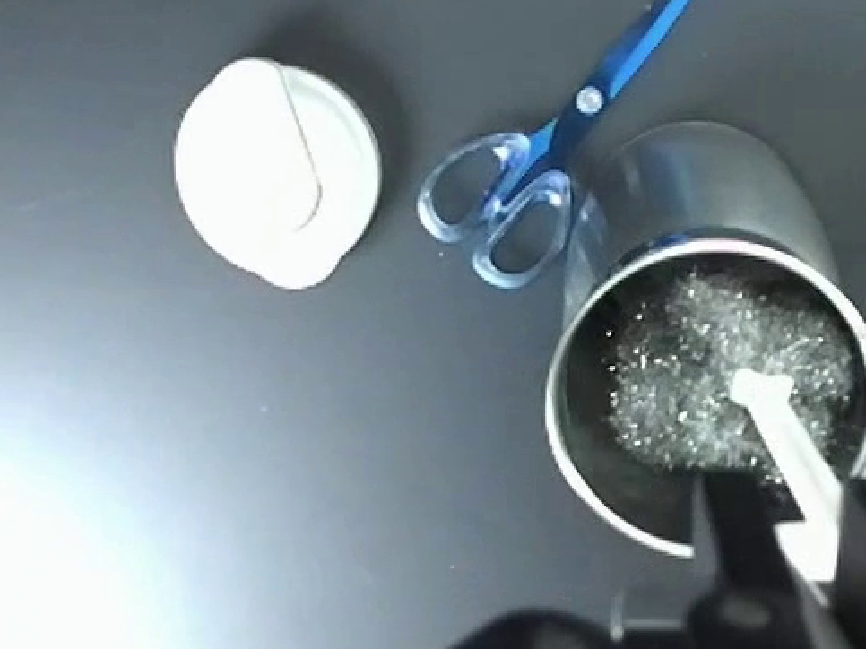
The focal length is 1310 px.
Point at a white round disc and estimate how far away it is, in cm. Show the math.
Pixel: (282, 164)
Edge pixels: (187, 110), (365, 229)
Span in the image = √((365 − 187)² + (229 − 110)²) = 214 px
Real span ≈ 8.8 cm
Depth = focal length × real span ÷ span in the image = 1310 × 8.8 ÷ 214 = 53.9 cm
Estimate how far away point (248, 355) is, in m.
0.596
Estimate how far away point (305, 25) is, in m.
0.548
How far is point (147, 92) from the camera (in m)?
0.564
